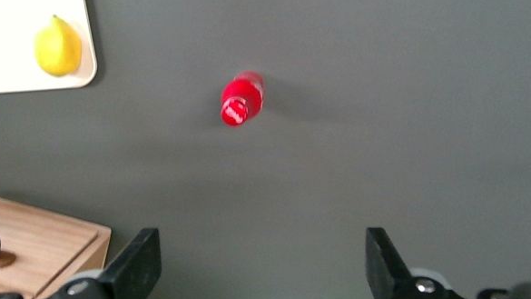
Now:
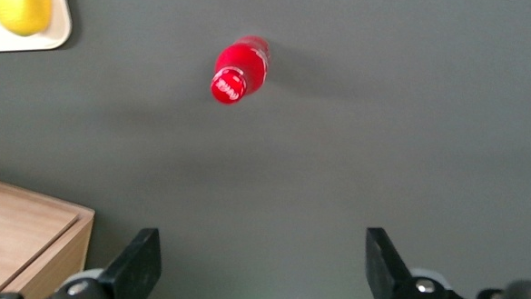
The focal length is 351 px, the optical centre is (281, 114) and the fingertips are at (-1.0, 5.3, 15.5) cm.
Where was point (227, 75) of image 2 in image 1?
[234, 104]
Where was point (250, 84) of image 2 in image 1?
[250, 110]
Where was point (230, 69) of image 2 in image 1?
[235, 98]
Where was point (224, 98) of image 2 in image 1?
[232, 122]
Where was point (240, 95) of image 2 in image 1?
[244, 119]
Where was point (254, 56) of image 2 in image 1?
[253, 88]
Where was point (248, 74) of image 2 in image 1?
[249, 103]
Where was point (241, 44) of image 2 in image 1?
[242, 79]
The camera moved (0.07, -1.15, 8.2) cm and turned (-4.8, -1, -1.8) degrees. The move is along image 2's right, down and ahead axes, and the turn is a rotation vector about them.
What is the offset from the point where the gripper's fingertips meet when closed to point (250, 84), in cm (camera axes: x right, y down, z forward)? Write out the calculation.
Match in image 1: (250, 110)
Lens distortion: small
Corrected for the turn = (250, 110) rotated by (4.8, 1, 1.8) degrees = (257, 80)
Disparity in x = 257 - 250 = 7 px, too small to triangulate
Estimated depth: about 30.2 cm
Right of the camera = (x - centre x) * depth / focal length = (250 - 281) * 30.2 / 351 = -2.7 cm
Down from the camera = (y - centre y) * depth / focal length = (84 - 114) * 30.2 / 351 = -2.6 cm
Offset = (right, down, depth) - fingertips = (-2.7, -2.6, 30.2) - (-1.0, 5.3, 15.5) = (-1.7, -7.9, 14.7) cm
Between the fingers? no
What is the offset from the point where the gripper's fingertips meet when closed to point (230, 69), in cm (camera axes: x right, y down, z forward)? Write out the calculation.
Match in image 1: (235, 98)
Lens distortion: small
Corrected for the turn = (235, 98) rotated by (4.8, 1, 1.8) degrees = (242, 67)
Disparity in x = 242 - 230 = 12 px
Pixels from centre = 242 - 281 = -39 px
Depth = (focal length * move right - pixels from centre * move ahead) / disparity = (351 * 0.07 - (-39) * 8.2) / 12 = (24.57 - (-319.8)) / 12 = 344.37 / 12 = 28.7 cm
Right of the camera = (x - centre x) * depth / focal length = (230 - 281) * 28.7 / 351 = -4.2 cm
Down from the camera = (y - centre y) * depth / focal length = (69 - 114) * 28.7 / 351 = -3.7 cm
Offset = (right, down, depth) - fingertips = (-4.2, -3.7, 28.7) - (-1.0, 5.3, 15.5) = (-3.2, -9.0, 13.2) cm
Between the fingers? no
